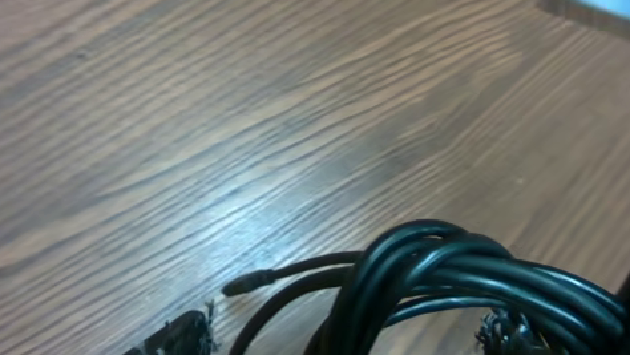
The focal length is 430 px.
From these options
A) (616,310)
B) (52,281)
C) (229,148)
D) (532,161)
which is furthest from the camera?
(532,161)

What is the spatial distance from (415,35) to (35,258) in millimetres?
275

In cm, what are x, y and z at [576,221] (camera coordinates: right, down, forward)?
(18.0, 3.0, 28.2)

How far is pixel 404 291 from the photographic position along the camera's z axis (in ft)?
0.334

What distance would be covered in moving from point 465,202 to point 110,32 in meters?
0.250

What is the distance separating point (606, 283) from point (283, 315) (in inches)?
8.41

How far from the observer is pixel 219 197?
0.839ft

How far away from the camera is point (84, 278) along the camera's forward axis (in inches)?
9.13

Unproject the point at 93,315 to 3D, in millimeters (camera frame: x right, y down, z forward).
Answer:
(-111, 70, 226)

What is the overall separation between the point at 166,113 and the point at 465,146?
7.65 inches

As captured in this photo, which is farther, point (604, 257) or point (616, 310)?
point (604, 257)

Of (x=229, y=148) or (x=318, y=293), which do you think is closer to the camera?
(x=318, y=293)

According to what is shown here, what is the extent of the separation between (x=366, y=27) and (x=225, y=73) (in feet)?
0.351

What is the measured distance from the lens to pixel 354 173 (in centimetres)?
27.2

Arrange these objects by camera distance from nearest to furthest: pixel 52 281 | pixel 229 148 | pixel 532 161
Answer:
1. pixel 52 281
2. pixel 229 148
3. pixel 532 161

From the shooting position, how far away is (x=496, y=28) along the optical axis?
33.0 cm

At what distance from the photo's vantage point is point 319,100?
28.6 centimetres

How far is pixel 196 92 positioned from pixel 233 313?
13.5 centimetres

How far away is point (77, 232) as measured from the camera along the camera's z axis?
0.239 m

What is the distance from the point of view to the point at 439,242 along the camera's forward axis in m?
0.103

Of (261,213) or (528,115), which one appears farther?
(528,115)

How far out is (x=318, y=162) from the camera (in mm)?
271

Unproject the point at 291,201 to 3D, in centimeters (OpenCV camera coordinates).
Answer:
(-1.3, 1.4, 26.0)
